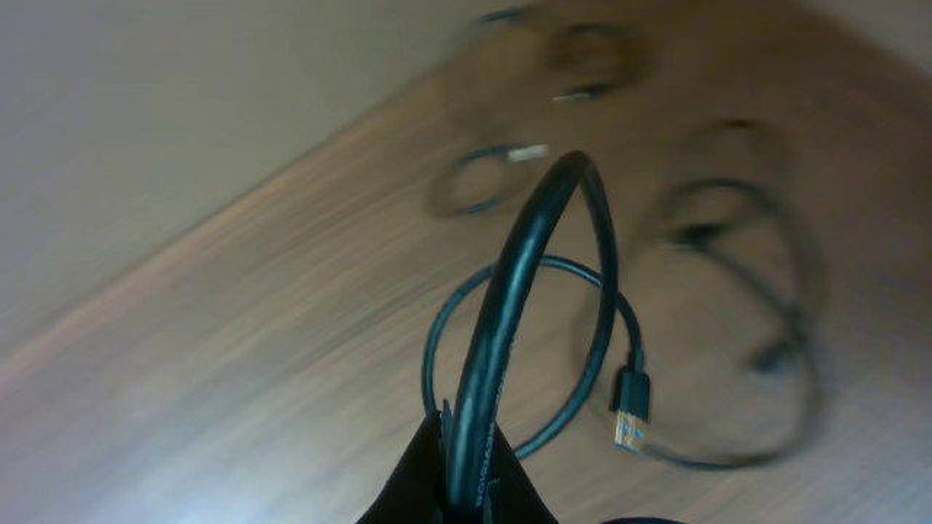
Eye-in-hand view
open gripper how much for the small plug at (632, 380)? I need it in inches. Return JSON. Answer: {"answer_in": 1.1}
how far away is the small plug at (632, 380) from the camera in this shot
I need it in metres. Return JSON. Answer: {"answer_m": 0.386}
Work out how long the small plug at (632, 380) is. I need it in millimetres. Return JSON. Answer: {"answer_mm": 62}
